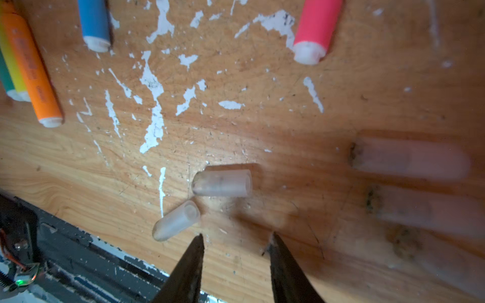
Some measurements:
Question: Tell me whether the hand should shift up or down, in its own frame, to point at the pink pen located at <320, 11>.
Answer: Shift up.

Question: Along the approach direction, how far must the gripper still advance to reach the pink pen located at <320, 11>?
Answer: 2.7 centimeters in the pointing direction.

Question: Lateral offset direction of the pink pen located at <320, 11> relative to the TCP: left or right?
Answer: Right.

